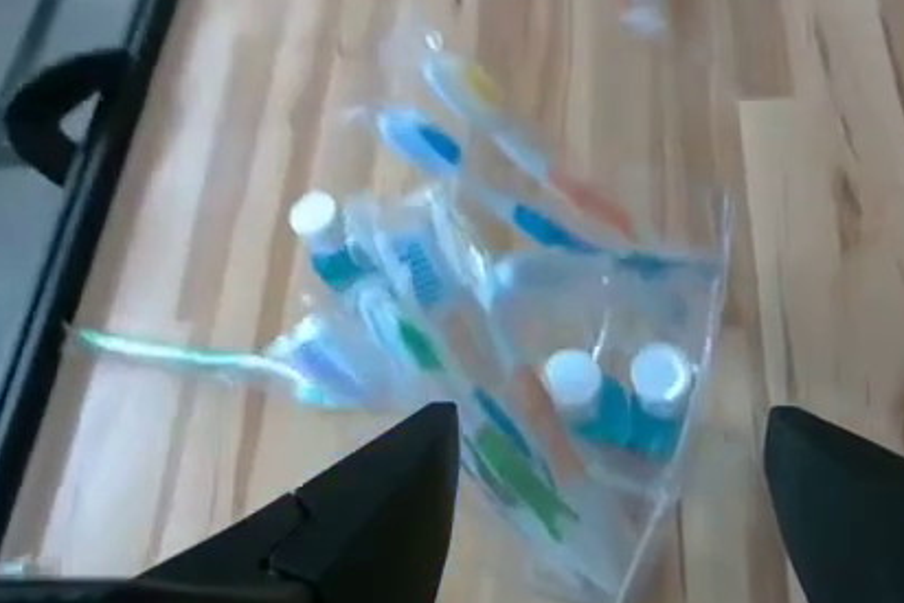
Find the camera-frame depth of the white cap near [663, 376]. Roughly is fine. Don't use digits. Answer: Twenty-seven centimetres.
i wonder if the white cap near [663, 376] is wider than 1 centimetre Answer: Yes.
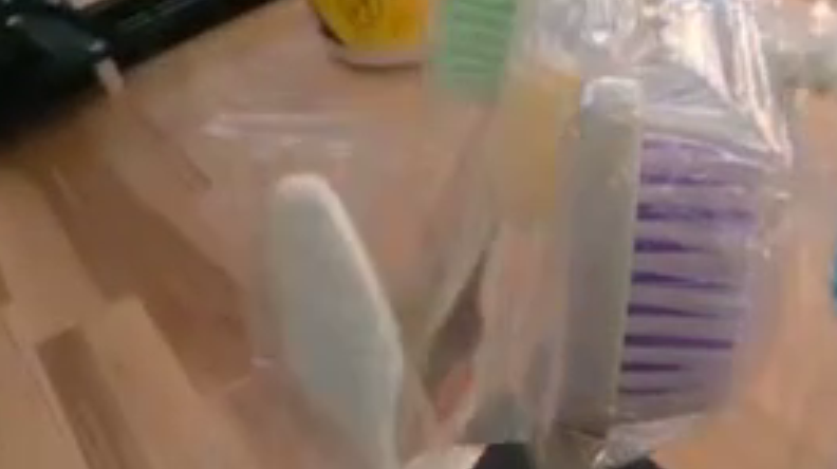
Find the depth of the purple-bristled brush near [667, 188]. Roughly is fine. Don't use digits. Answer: Ten centimetres.
